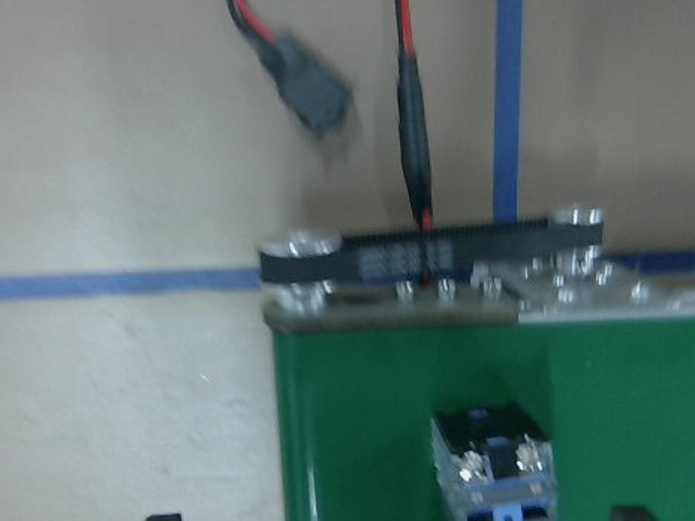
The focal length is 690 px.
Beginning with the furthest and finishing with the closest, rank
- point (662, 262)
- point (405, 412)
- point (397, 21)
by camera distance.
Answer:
point (662, 262)
point (397, 21)
point (405, 412)

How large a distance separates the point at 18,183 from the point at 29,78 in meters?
0.045

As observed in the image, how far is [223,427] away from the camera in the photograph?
0.325 metres

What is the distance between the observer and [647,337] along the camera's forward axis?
0.806ft

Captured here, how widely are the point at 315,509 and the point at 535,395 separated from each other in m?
0.090

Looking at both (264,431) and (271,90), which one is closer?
(271,90)

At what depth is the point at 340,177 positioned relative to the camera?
304 mm

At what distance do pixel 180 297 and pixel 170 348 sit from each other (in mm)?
25

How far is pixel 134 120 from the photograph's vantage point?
0.298 metres

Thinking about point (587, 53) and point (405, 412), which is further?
point (587, 53)

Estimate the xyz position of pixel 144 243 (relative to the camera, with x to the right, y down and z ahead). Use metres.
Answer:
(-0.090, -0.008, 0.308)

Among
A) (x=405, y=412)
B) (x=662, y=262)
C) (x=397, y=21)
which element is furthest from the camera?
(x=662, y=262)

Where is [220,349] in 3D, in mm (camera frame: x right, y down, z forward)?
(-58, 41, 318)

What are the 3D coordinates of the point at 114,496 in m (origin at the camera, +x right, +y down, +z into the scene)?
(-0.112, 0.113, 0.329)

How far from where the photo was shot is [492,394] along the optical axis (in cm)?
24.5

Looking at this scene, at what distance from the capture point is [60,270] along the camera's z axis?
0.309 m

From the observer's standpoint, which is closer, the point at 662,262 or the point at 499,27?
the point at 499,27

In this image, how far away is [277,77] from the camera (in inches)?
11.65

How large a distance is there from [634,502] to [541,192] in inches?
5.21

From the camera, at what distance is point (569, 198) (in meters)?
0.310

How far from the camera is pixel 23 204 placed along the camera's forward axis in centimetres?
30.3

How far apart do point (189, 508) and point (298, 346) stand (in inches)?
5.43

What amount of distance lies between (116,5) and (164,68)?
0.102 ft
